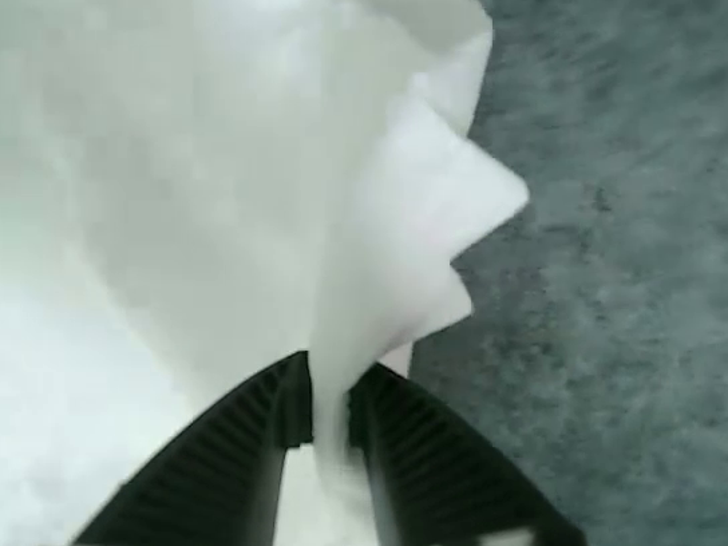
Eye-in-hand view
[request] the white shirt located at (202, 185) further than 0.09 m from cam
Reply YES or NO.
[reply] YES
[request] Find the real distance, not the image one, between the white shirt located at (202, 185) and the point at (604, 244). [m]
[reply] 0.103 m
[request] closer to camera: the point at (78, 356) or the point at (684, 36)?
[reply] the point at (684, 36)
